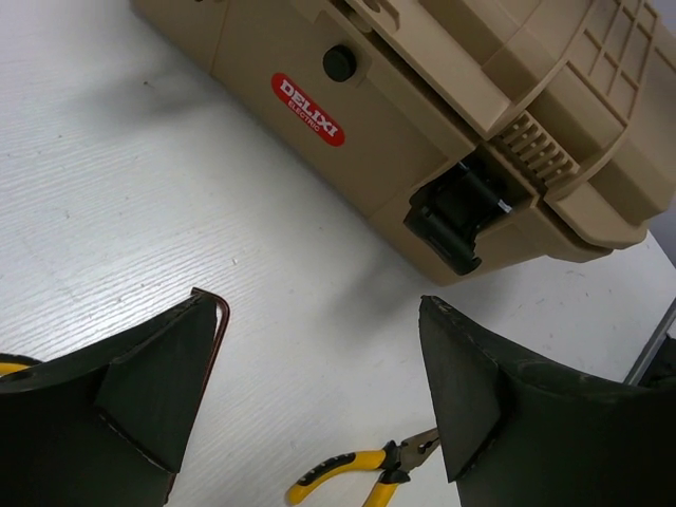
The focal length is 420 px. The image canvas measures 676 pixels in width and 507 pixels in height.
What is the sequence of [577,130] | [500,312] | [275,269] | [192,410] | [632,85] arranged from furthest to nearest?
[500,312], [275,269], [632,85], [577,130], [192,410]

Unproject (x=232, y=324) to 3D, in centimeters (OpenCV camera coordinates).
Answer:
(-7.7, 5.3, 32.8)

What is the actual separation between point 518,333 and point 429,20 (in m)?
0.345

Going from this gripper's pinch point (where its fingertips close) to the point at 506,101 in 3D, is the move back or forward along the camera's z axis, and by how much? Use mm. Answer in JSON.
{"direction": "forward", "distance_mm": 89}

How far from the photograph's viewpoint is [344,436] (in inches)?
13.23

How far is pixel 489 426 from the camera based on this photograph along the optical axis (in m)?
0.082

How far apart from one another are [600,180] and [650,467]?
0.249 m

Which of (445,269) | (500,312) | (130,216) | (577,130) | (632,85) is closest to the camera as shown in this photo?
(577,130)

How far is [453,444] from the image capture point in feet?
0.352

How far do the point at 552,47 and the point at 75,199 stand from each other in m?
0.336

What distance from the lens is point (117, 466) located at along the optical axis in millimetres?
84

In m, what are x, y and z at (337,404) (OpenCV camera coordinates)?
(0.006, 0.121, 0.343)

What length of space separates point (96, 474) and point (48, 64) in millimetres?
373

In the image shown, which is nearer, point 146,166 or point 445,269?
point 146,166

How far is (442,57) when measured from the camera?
0.236 metres

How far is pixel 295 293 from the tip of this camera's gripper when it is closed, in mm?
212

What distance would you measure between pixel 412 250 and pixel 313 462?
8.10 inches

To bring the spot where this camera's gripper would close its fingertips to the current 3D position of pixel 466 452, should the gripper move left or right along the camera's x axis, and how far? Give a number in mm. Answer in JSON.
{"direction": "right", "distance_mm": 37}

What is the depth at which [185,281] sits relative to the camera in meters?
0.323

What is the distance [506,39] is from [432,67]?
0.138 ft

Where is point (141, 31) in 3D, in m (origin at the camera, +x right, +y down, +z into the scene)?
(-0.175, -0.210, 0.380)

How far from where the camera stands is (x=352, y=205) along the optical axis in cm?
41.4

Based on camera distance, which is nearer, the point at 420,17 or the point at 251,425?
the point at 420,17

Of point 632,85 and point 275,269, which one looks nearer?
point 632,85

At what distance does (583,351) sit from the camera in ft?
1.617

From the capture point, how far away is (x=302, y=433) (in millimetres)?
323

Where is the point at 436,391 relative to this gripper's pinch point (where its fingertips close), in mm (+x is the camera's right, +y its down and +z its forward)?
(38, 24, -24)
